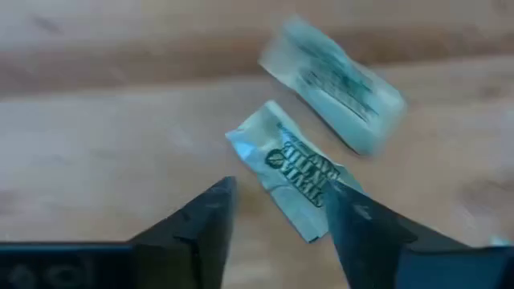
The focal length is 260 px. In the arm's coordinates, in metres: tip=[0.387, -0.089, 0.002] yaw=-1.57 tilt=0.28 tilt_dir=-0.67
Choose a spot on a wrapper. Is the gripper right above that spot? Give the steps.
Wrapper: at (303, 170)
Spot straight below the gripper: (283, 192)
Error right in the image ≈ 0.008 m
Error up in the image ≈ 0.010 m
Image right, in the arm's axes = (cos(yaw), sin(yaw)) = (cos(-1.57), sin(-1.57)) = (0.001, -1.000)
Image up, in the arm's axes = (-sin(yaw), cos(yaw)) = (1.000, 0.001)
Move = error right × image right + error up × image up = 0.008 × (0.001, -1.000) + 0.010 × (1.000, 0.001) = (0.010, -0.008) m
Goal = tip + move = (0.387, -0.089) + (0.010, -0.008) = (0.397, -0.097) m
Length of the move = √(0.010² + (-0.008)²) = 0.013 m
Lined up (within 0.02 m)? 0.013 < 0.02, so yes
